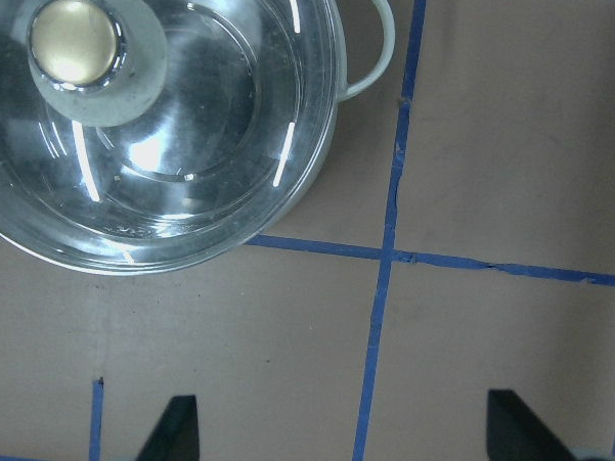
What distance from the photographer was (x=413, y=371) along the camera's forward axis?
42.9cm

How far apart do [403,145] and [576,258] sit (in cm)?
18.0

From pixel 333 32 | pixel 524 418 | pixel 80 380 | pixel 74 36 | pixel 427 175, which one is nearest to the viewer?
pixel 524 418

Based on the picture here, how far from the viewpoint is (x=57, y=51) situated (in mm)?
209

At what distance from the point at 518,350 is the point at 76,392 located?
0.40m

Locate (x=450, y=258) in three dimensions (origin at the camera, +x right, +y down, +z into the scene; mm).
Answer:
(125, 24, 415)

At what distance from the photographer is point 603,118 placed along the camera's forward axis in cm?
39.9

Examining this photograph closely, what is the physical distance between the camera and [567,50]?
0.39 m

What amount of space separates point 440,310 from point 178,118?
274 mm

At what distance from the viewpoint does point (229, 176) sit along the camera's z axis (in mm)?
359

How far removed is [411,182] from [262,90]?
5.81 inches

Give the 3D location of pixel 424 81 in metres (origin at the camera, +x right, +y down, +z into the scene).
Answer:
(0.097, -0.125, 0.397)

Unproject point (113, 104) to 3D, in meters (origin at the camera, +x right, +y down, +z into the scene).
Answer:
(-0.097, -0.063, 0.236)

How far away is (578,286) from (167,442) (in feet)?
1.33

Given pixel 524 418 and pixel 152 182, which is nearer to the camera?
pixel 524 418

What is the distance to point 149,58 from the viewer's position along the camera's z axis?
236 millimetres

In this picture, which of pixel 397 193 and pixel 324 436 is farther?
pixel 324 436

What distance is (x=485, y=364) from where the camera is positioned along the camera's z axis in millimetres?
427

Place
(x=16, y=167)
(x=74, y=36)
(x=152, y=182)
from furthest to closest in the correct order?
(x=152, y=182), (x=16, y=167), (x=74, y=36)

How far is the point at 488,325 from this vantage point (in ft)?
1.39

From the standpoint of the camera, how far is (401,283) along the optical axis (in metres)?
0.42

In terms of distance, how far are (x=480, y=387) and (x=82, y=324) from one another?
36.4cm

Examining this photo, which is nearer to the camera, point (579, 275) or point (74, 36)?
point (74, 36)
